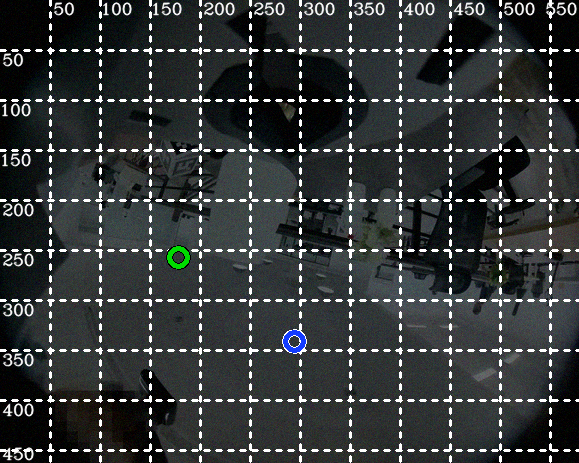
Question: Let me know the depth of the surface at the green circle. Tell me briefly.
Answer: The surface at the green circle sits 3.2 m from the camera.

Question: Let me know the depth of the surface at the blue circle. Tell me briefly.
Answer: The surface at the blue circle sits 2.8 m from the camera.

